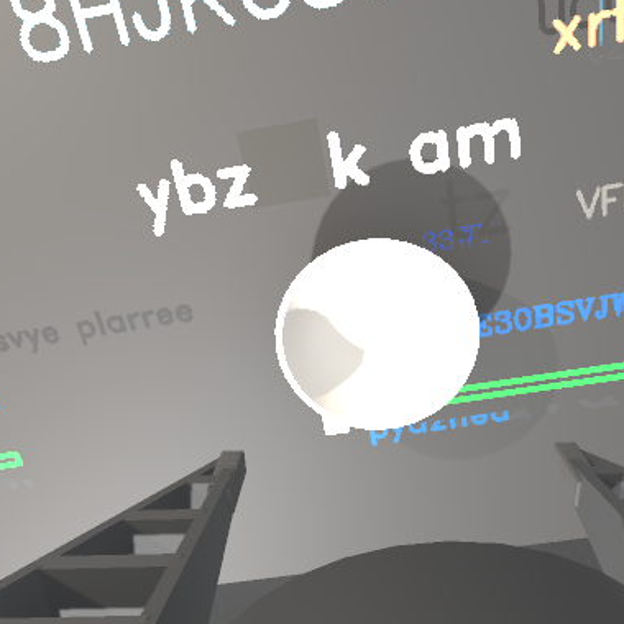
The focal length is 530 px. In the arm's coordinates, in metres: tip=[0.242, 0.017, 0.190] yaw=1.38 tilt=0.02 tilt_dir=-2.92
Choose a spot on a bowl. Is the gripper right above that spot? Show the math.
Bowl: pixel (376, 334)
Where the gripper would land: (378, 309)
Gap right in the image ≈ -0.001 m
Gap up in the image ≈ -0.014 m
Image right, in the arm's axes = (cos(yaw), sin(yaw)) = (cos(1.38), sin(1.38)) = (0.190, 0.982)
Image up, in the arm's axes = (-sin(yaw), cos(yaw)) = (-0.982, 0.190)
Move = gap right · image right + gap up · image up = -0.001 · (0.190, 0.982) + (-0.014) · (-0.982, 0.190) = (0.014, -0.004) m
Goal = tip + move = (0.242, 0.017) + (0.014, -0.004) = (0.256, 0.013) m
Length of the move = √(0.014² + (-0.004)²) = 0.015 m
Lined up (within 0.02 m)? 0.015 < 0.02, so yes
